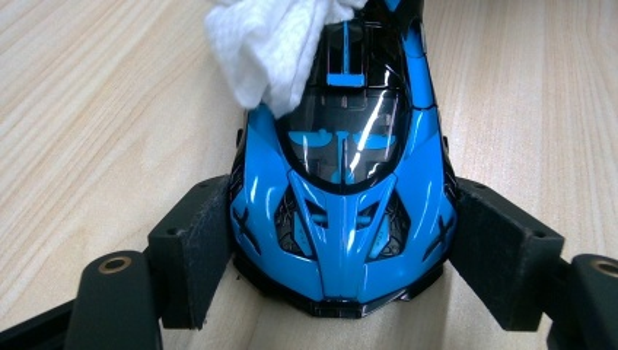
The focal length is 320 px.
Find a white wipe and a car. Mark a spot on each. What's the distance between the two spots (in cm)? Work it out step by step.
White wipe: pixel (263, 32), depth ~ 8.3 cm
Car: pixel (341, 187), depth ~ 8.1 cm
Offset across the image ~ 4.6 cm
Depth offset = 8.3 - 8.1 = 0.2 cm
Straight-line distance = sqrt(offset across the image**2 + depth offset**2) = sqrt(4.6**2 + 0.2**2) = 4.6 cm
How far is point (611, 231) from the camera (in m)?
0.11
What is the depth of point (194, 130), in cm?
12.9
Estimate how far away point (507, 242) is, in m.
0.07
